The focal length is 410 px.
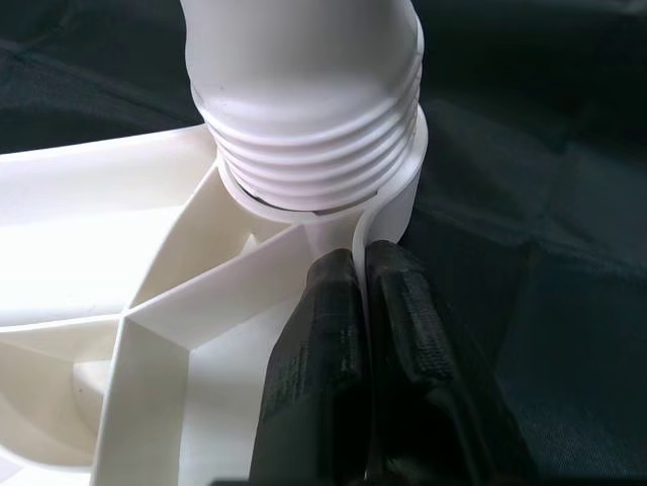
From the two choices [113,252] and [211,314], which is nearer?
[211,314]

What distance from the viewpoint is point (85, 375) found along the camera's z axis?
0.499ft

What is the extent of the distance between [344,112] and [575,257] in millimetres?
104

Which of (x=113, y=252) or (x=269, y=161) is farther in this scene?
(x=113, y=252)

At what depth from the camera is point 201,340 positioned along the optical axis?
0.456 ft

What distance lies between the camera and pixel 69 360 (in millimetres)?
152

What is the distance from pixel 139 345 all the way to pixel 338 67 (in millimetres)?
92

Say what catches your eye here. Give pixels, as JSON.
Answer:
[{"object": "corner socket", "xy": [399, 203]}]

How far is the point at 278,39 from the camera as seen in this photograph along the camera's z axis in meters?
0.072

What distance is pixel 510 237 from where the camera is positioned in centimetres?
14.5

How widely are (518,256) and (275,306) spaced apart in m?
0.084

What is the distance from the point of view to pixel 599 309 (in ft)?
0.423

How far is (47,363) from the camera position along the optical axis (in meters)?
0.146

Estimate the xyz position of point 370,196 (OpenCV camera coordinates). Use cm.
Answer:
(1.0, -1.1, 9.9)

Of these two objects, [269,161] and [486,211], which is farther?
[486,211]

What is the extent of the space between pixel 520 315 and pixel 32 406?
0.533 feet

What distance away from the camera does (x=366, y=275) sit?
7.9 centimetres

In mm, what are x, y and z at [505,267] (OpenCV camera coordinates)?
(61, 9, 140)
